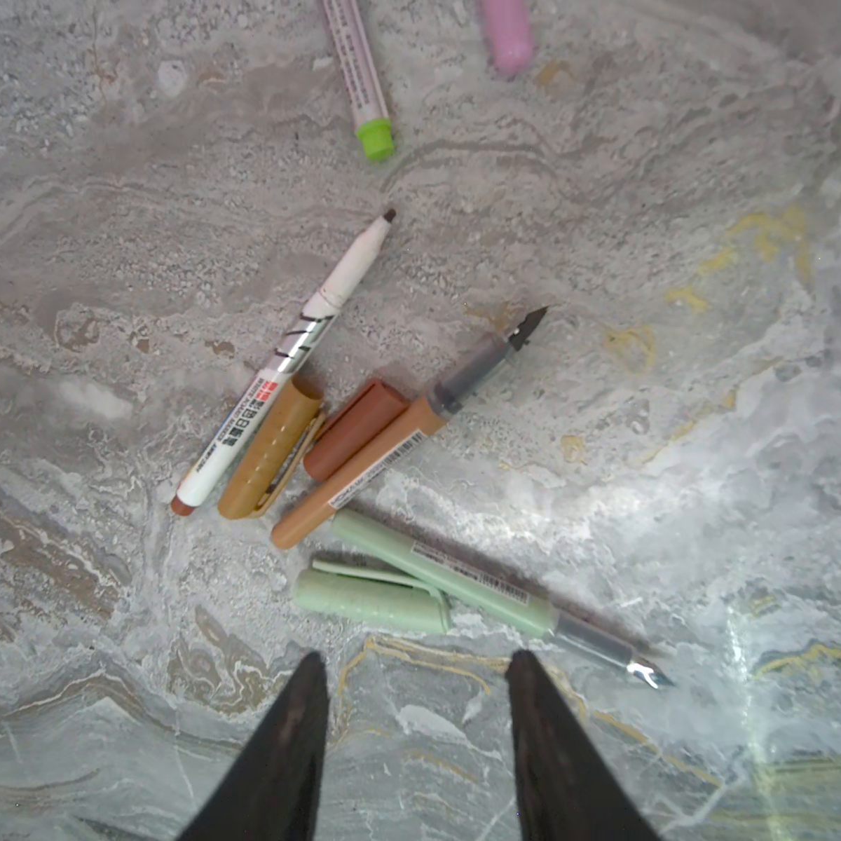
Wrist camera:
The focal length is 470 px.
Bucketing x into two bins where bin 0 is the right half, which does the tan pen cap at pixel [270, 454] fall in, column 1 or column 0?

column 1

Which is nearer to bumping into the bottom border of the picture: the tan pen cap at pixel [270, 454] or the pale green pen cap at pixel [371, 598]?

the pale green pen cap

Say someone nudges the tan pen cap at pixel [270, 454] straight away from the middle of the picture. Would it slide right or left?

left

